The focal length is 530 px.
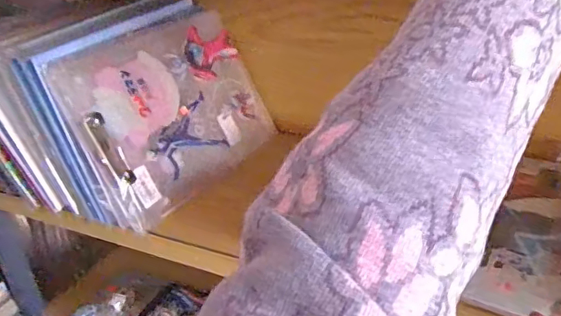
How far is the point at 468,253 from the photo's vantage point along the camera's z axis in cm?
20.2

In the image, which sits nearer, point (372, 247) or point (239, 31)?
point (372, 247)

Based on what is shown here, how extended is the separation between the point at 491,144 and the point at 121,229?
548 millimetres

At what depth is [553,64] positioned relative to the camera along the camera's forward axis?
0.228 m

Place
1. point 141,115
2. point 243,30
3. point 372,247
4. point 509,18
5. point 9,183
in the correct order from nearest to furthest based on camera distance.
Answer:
point 372,247 < point 509,18 < point 141,115 < point 9,183 < point 243,30

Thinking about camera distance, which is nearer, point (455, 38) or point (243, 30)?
point (455, 38)

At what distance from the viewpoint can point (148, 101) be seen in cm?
69.2

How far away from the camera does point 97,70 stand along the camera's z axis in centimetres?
65.3

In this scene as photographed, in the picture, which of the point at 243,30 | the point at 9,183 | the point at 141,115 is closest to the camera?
the point at 141,115

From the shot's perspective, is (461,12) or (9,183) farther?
(9,183)

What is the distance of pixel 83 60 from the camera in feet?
2.125

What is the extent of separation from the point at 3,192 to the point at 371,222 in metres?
0.730

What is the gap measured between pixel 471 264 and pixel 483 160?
4.0 cm

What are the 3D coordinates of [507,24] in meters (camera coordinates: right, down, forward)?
(0.087, -0.052, 0.206)

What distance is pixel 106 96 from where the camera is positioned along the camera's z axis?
64.7 cm

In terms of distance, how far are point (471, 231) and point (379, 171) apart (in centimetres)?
4.2

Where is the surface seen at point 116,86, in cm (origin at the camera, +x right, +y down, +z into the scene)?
(-20.4, -8.9, 66.3)

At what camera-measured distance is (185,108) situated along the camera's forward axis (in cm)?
72.9

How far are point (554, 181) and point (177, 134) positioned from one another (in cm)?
46.9

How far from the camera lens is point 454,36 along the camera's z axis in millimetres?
203

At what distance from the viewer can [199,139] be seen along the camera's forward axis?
2.426 ft

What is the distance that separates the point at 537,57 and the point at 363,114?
7.7cm

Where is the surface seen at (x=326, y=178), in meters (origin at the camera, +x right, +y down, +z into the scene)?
(0.017, 0.008, 0.200)
